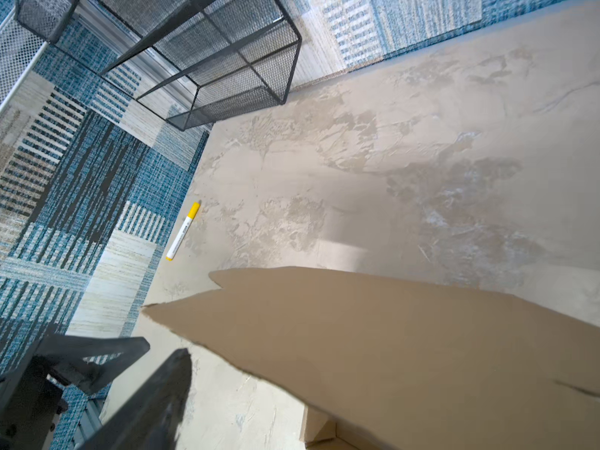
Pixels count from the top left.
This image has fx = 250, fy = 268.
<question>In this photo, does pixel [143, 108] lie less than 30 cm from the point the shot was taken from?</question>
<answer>Nope</answer>
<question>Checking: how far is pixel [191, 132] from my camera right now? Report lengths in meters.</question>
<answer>The estimated depth of pixel [191, 132] from the camera is 0.710 m.</answer>
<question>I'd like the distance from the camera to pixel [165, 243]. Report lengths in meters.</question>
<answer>Pixel [165, 243] is at a depth of 0.671 m.</answer>
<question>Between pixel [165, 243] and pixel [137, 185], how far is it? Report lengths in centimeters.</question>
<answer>The distance from pixel [137, 185] to pixel [165, 243] is 16.0 cm.</answer>
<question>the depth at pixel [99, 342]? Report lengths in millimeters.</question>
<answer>Pixel [99, 342] has a depth from the camera of 204 mm.</answer>
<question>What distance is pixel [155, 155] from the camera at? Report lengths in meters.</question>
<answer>The z-distance from the camera to pixel [155, 155] is 0.632 m.</answer>
